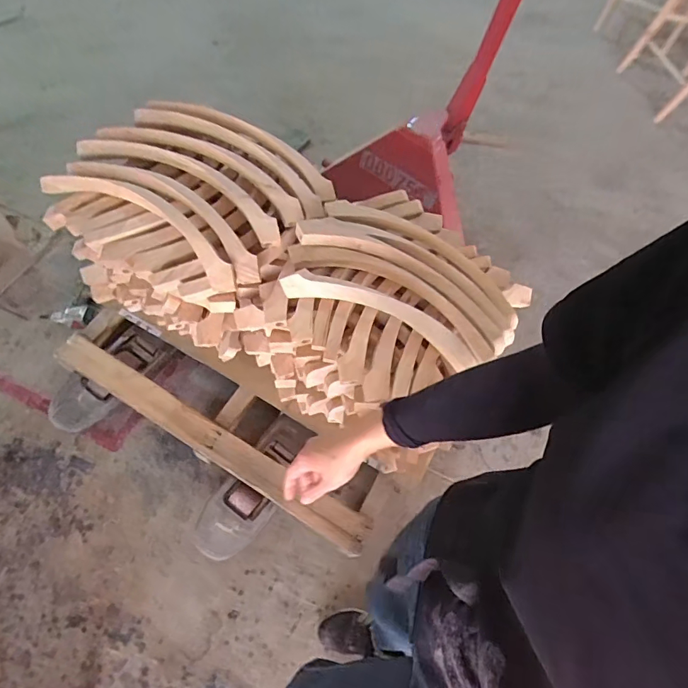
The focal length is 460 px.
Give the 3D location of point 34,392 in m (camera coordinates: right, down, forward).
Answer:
(-0.862, 0.134, 1.293)

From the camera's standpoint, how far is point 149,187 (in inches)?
38.27

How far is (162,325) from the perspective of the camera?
1.279m

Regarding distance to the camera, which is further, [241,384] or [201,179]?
[241,384]

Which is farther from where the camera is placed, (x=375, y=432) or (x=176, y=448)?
(x=176, y=448)

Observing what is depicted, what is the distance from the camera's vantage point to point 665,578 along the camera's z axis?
0.185m

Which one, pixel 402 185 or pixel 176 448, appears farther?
pixel 402 185

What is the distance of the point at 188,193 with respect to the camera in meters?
0.975

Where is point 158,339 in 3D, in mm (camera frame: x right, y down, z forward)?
(-539, -12, 1350)

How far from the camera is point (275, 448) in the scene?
50.57 inches

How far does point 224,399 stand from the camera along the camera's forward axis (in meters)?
1.383

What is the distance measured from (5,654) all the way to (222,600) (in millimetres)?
470

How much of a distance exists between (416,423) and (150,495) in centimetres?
100.0

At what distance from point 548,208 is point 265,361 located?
60.23 inches

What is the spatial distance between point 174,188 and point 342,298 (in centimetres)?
42.1

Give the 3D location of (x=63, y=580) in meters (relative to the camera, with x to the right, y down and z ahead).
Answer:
(-0.677, 0.572, 1.122)

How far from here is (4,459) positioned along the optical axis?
1.212 metres

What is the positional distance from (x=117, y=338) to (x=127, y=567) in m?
0.605

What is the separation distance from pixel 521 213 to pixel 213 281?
1.521m

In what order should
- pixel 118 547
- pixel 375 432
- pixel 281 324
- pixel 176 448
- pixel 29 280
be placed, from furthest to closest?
pixel 29 280 → pixel 176 448 → pixel 118 547 → pixel 281 324 → pixel 375 432

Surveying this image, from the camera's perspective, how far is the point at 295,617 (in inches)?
46.15

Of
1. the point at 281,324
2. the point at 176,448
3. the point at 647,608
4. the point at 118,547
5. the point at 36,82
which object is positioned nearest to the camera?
the point at 647,608

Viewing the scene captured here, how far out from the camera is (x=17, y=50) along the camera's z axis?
1.694 m
